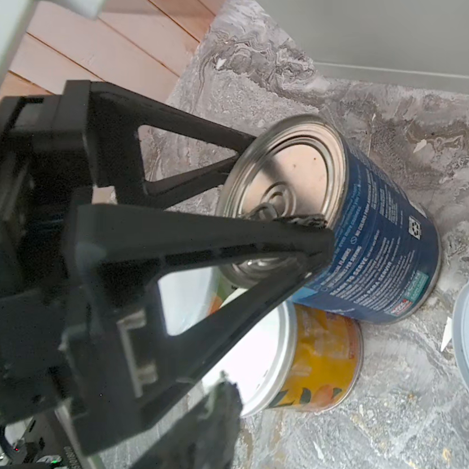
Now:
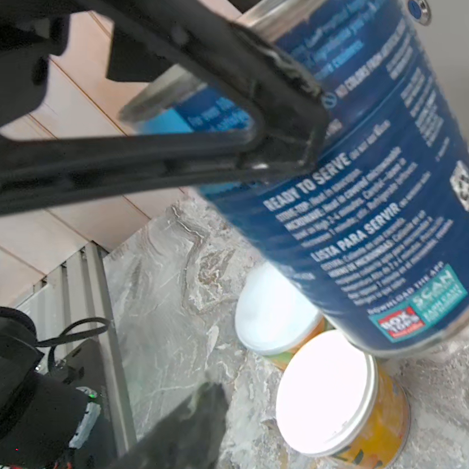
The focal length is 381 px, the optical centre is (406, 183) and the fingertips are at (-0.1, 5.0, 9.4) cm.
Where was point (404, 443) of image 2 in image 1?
[355, 377]
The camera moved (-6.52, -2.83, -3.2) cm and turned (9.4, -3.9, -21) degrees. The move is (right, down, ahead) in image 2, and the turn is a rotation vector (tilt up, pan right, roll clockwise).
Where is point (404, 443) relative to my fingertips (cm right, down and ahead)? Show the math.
Match in image 1: (355, 377)
Lens distortion: small
With the camera's turn undone = (355, 377) rotated by (-9.4, 3.9, 21) degrees = (293, 428)
Shift in x = 293 - 404 = -111 px
Pixels from centre = 293 - 406 = -113 px
Depth = (focal length · move right - pixels from centre · move ahead) / shift = (381 · (-6.52) - (-113) · (-3.2)) / (-111) = (-2484.12 - 361.6) / (-111) = -2845.72 / (-111) = 25.6 cm
Right of the camera ≈ -0.1 cm
Down from the camera ≈ 16.5 cm
Offset = (right, down, depth) - fingertips = (-0.1, 16.5, 25.6) - (-0.1, 5.0, 9.4) = (0.0, 11.5, 16.2) cm
Would the fingertips close on that exact spot? no
